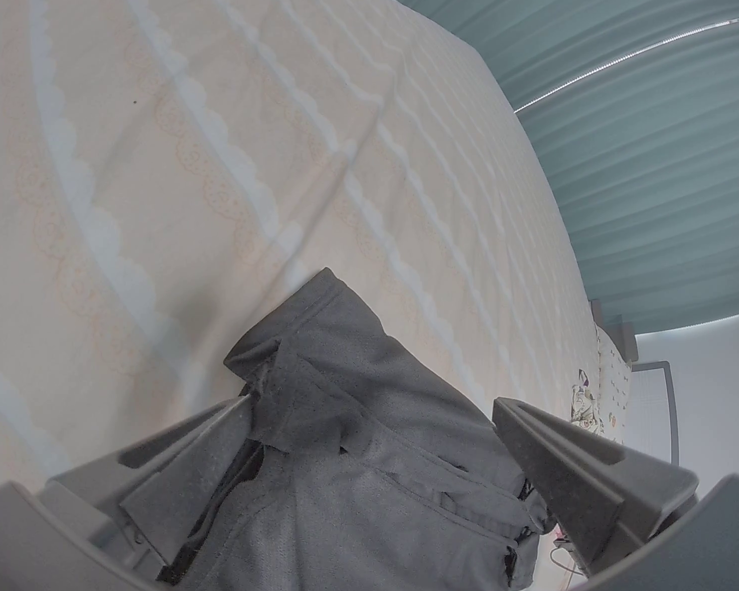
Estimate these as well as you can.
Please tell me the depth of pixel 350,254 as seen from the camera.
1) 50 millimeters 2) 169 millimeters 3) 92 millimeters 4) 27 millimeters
2)
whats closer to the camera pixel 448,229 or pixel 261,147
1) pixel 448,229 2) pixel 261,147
2)
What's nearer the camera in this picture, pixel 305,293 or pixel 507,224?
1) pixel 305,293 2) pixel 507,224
1)
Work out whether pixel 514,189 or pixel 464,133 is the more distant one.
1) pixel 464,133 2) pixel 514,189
2)
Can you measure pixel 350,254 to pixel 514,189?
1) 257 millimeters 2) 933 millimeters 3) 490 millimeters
3)
